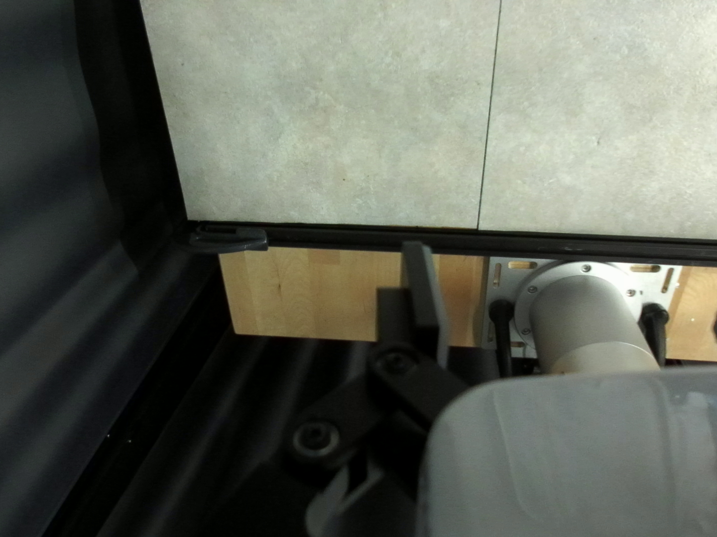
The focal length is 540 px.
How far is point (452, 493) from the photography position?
2.66 inches

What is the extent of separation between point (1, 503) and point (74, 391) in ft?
0.48

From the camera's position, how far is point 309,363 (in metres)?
0.91

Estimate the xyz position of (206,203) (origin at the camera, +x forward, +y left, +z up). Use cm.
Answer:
(55.5, 15.8, 6.8)

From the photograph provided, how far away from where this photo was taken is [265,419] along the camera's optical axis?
0.81 meters

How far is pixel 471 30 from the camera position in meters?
0.44

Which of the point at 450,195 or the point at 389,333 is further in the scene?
the point at 450,195

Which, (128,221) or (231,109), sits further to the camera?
(128,221)

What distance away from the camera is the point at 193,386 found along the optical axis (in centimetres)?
89.4

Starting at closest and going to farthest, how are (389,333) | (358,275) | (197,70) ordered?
(389,333) → (197,70) → (358,275)

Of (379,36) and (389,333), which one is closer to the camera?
(389,333)

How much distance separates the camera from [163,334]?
0.93 meters

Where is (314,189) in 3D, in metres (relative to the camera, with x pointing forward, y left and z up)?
(0.531, 0.044, 0.079)

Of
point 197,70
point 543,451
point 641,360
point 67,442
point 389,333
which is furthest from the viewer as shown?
point 67,442

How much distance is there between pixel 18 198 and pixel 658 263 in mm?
628

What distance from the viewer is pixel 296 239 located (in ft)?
1.81

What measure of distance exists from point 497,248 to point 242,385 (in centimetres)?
52.4

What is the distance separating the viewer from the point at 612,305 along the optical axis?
0.47 m

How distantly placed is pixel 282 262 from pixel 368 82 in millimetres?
216

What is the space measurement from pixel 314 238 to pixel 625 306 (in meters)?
0.30

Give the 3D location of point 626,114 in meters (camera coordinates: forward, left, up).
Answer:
(0.458, -0.226, 0.130)

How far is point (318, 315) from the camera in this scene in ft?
2.03

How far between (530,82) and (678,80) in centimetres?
11.6
